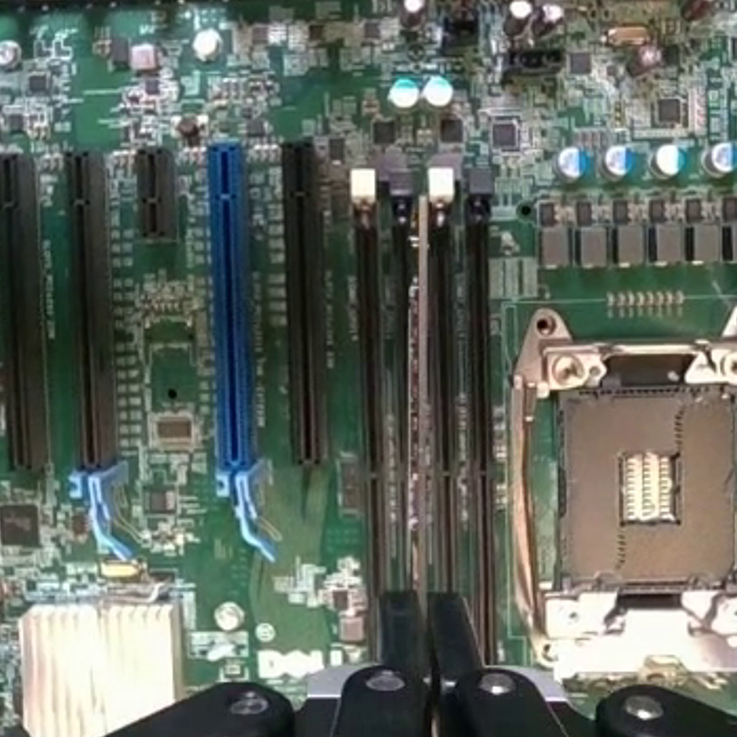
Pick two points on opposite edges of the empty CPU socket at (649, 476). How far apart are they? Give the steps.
Physical size ~ 8.7 cm
Edge pixels: (649, 344), (649, 655)
Size in the image = 655 - 344 = 311 px
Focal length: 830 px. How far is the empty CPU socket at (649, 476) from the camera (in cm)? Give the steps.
Distance from the camera = focal length * physical size / size in the image = 830 * 8.7 / 311 = 23.2 cm
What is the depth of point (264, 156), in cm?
23.7
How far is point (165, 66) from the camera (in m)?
0.24
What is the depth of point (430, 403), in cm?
23.5
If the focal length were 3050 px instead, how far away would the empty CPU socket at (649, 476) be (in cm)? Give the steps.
Distance from the camera = focal length * physical size / size in the image = 3050 * 8.7 / 311 = 85.3 cm
